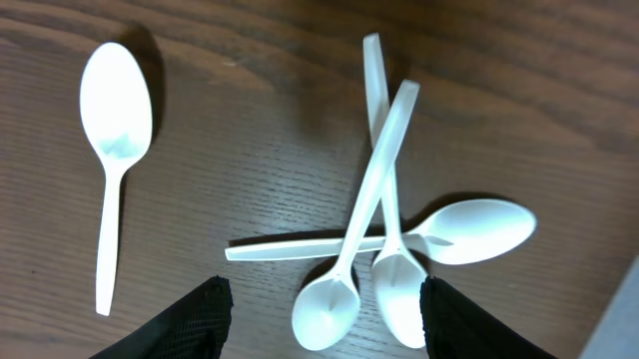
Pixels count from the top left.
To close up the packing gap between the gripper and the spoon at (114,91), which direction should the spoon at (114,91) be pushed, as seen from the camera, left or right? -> Right
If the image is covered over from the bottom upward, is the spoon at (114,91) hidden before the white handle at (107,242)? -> No
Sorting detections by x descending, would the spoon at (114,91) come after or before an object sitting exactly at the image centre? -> After
